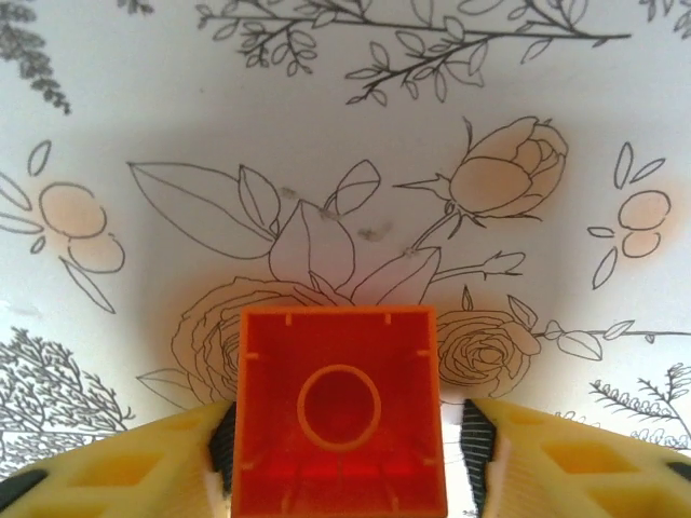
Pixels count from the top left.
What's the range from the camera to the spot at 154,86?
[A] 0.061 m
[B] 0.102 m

[A]

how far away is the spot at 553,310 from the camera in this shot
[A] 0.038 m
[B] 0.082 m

[B]

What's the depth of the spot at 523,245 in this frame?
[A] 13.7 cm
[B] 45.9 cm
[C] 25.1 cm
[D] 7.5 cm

[D]

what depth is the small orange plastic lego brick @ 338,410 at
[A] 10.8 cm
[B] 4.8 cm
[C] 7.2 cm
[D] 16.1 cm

[C]

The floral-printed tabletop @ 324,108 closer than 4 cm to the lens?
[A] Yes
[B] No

[B]

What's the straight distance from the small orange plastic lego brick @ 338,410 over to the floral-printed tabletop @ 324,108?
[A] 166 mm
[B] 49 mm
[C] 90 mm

[B]

